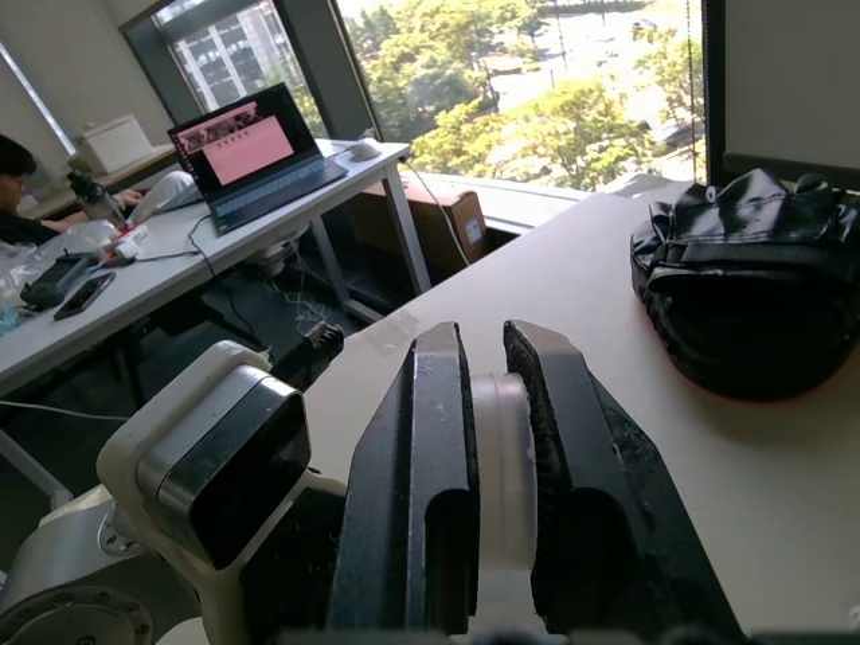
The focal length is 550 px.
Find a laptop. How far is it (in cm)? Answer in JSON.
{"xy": [251, 157], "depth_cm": 109.6}
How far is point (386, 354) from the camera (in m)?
0.602
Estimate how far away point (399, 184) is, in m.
1.127
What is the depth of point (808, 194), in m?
0.419
